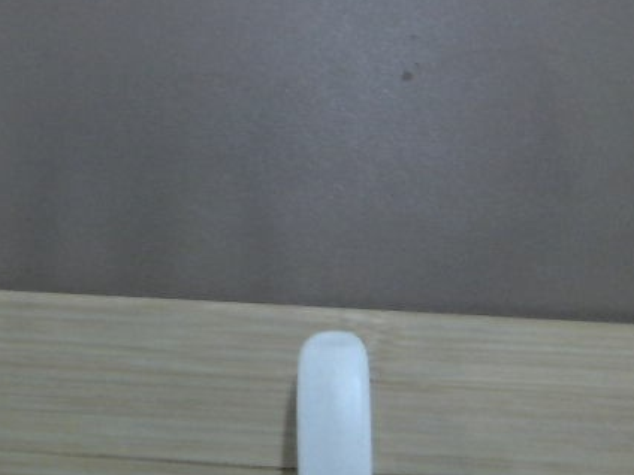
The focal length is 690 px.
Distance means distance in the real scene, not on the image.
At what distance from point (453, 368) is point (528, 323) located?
2.5 centimetres

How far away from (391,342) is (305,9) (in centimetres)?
12.6

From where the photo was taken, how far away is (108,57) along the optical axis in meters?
0.233

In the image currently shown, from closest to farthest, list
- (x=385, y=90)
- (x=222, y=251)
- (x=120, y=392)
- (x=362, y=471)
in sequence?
(x=362, y=471), (x=120, y=392), (x=222, y=251), (x=385, y=90)

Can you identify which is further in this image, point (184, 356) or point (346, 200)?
point (346, 200)

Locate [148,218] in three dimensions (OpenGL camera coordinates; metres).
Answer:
(-0.053, 0.006, -0.214)

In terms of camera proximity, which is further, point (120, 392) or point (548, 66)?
point (548, 66)

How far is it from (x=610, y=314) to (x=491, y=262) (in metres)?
0.037

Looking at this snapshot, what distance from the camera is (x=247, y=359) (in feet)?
0.604

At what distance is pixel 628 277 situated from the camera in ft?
0.712

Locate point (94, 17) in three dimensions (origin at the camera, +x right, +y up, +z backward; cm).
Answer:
(-7.9, 7.9, -23.8)

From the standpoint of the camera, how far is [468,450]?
0.179 metres

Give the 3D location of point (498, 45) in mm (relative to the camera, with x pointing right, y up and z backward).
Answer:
(64, 68, -243)

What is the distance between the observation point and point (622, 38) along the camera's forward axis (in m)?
0.247

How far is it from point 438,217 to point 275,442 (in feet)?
0.285

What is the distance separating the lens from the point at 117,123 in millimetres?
225

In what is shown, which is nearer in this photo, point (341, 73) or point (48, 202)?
point (48, 202)

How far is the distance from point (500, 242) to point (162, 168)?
10.9 centimetres

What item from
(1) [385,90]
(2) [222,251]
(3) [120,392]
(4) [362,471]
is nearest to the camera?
(4) [362,471]

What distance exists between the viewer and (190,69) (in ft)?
0.765

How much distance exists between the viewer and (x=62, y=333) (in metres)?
0.184

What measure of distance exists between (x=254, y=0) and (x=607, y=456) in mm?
180

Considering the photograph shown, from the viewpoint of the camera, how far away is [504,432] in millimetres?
181
